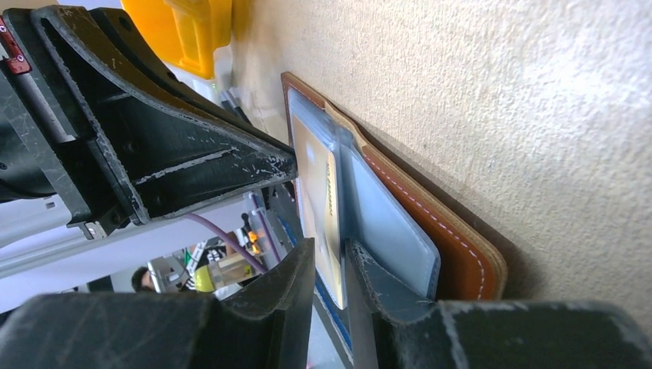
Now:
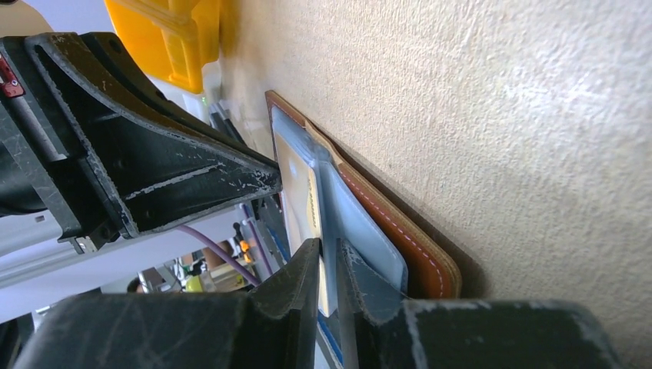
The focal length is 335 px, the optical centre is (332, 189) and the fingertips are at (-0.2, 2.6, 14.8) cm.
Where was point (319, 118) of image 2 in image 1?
[341, 98]
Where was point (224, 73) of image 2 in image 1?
[235, 58]
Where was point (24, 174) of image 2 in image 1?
[31, 155]
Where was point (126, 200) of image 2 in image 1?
[136, 184]
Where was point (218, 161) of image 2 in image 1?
[232, 145]
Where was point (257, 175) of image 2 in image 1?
[271, 161]
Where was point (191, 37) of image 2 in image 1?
[203, 17]
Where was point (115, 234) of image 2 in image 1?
[125, 219]
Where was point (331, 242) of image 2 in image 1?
[348, 234]
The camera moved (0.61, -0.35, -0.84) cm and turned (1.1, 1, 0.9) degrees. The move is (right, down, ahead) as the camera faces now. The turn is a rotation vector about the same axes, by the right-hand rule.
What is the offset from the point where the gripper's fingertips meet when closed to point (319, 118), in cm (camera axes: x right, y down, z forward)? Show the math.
Same point in image 1: (341, 98)
Lens distortion: small
Without the rotation = (341, 98) rotated by (-1.1, -1, -0.9) degrees = (334, 105)
Disparity in x = 334 - 319 = 15 px
Pixels from centre = 334 - 332 = 2 px
Depth = (focal length × move right - pixels from centre × move ahead) / disparity = (335 × 0.61 - 2 × (-0.84)) / 15 = (204.35 - (-1.68)) / 15 = 206.03 / 15 = 13.7 cm
Right of the camera = (x - centre x) × depth / focal length = (319 - 332) × 13.7 / 335 = -0.5 cm
Down from the camera = (y - centre y) × depth / focal length = (118 - 189) × 13.7 / 335 = -2.9 cm
Offset = (right, down, depth) - fingertips = (-0.5, -2.9, 13.7) - (-0.2, 2.6, 14.8) = (-0.3, -5.5, -1.1) cm
Would closing now pinch that exact spot? no
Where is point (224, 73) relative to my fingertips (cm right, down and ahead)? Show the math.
Same point in image 1: (235, 58)
Lens distortion: small
Without the rotation = (235, 58) rotated by (-1.1, -1, -0.9) degrees = (227, 66)
Disparity in y = 66 - 73 = -7 px, too small to triangulate
Depth by eye ≈ 33.7 cm
Right of the camera = (x - centre x) × depth / focal length = (224 - 332) × 33.7 / 335 = -10.9 cm
Down from the camera = (y - centre y) × depth / focal length = (73 - 189) × 33.7 / 335 = -11.7 cm
Offset = (right, down, depth) - fingertips = (-10.9, -11.7, 33.7) - (-0.2, 2.6, 14.8) = (-10.7, -14.3, 18.9) cm
Would closing now pinch that exact spot? no
